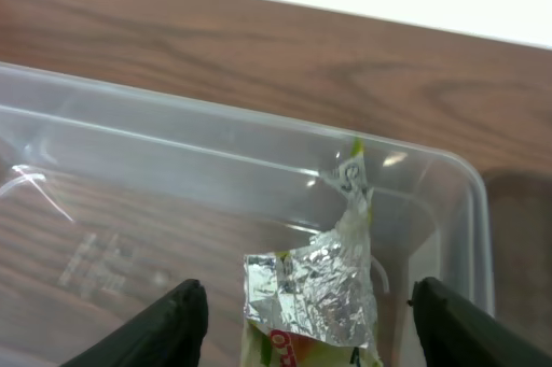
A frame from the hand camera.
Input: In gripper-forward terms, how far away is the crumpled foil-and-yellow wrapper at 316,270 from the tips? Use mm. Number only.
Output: 44
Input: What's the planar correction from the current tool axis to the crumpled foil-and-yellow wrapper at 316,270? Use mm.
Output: 4 right and 30 down
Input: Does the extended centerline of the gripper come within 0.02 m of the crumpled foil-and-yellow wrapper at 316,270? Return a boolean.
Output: false
